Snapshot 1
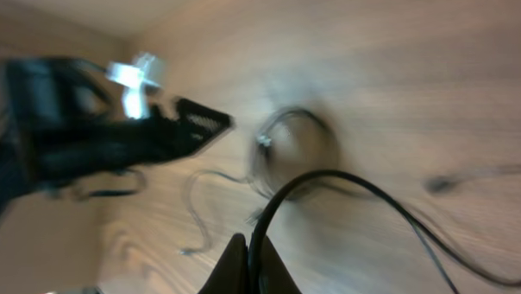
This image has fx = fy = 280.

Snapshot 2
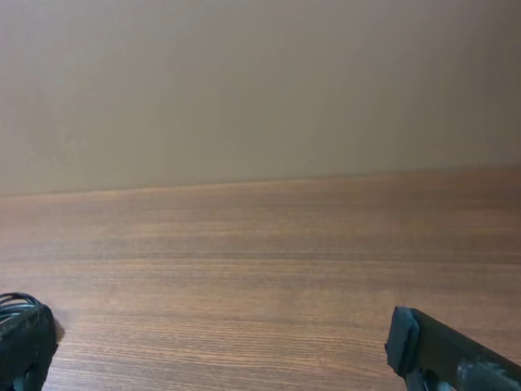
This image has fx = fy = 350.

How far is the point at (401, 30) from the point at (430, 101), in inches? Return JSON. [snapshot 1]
{"estimate_in": 3.4}
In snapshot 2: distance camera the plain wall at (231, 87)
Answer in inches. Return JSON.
{"estimate_in": 22.4}
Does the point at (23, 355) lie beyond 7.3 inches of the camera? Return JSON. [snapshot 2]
{"estimate": false}
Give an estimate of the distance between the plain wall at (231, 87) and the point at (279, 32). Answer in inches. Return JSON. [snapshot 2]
{"estimate_in": 4.3}
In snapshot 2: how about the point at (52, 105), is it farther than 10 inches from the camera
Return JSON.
{"estimate": true}
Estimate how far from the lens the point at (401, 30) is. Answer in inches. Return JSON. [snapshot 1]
{"estimate_in": 12.2}
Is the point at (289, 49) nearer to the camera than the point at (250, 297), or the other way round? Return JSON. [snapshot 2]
{"estimate": "point at (250, 297)"}
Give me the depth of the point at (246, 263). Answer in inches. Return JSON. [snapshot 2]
{"estimate_in": 16.7}
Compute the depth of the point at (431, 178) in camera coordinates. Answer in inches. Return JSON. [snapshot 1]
{"estimate_in": 11.1}
